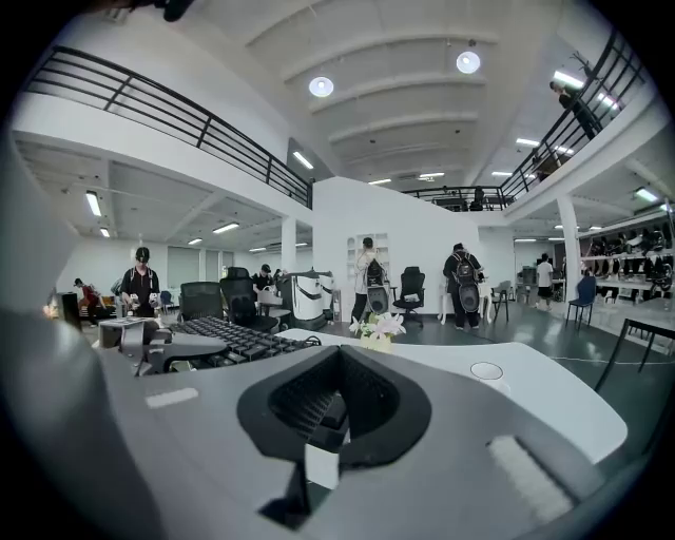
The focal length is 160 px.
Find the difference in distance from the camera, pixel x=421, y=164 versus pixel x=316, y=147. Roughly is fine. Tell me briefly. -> It's 1.0 m deeper.
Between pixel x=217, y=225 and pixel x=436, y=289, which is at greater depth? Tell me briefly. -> Farther: pixel x=217, y=225
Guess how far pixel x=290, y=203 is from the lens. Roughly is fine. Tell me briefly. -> Maybe 3.2 m.
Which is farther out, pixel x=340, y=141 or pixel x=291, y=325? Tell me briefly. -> It's pixel x=340, y=141.
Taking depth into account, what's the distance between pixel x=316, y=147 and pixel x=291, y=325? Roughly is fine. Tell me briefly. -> Best guess: 4.9 m.
